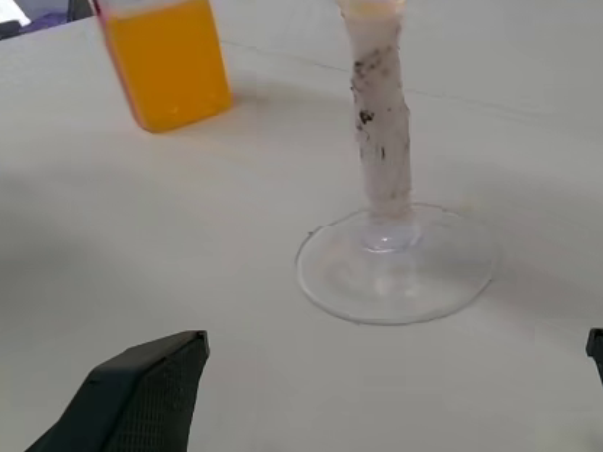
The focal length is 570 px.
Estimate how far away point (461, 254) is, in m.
0.196
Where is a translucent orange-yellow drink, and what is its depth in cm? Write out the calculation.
Pixel: (164, 48)
Endpoints: (154, 9), (184, 125)
Span in the image = sqrt((184 - 154)^2 + (125 - 9)^2) = 120 px
Physical span: about 6.3 cm
Depth = focal length * physical span / span in the image = 570 * 6.3 / 120 = 29.9 cm
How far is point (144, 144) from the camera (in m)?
0.324
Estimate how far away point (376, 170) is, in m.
0.177
